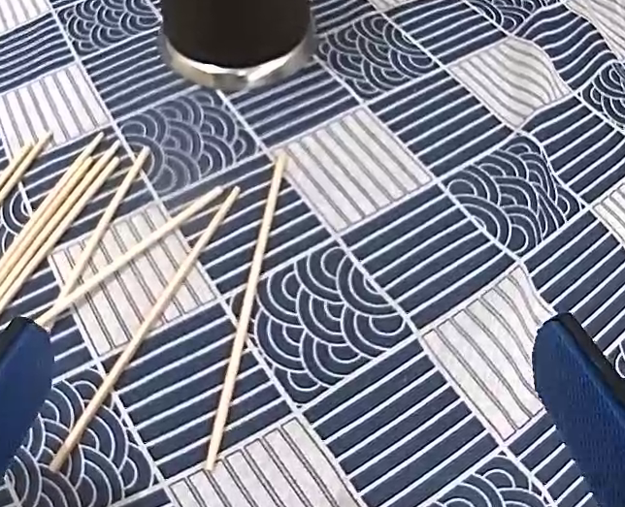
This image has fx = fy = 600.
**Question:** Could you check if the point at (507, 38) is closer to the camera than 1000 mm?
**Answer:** Yes

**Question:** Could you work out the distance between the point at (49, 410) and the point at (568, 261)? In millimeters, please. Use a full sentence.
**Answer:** Measured point to point, the point at (49, 410) and the point at (568, 261) are 302 mm apart.

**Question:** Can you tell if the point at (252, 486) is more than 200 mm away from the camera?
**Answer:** Yes

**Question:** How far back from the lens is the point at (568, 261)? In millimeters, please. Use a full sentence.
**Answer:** The range from the camera to the point at (568, 261) is 337 mm.

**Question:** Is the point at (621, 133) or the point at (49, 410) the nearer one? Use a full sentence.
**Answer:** Between the point at (621, 133) and the point at (49, 410), the one closer to the camera is the point at (49, 410).

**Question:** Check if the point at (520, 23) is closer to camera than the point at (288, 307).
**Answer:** No

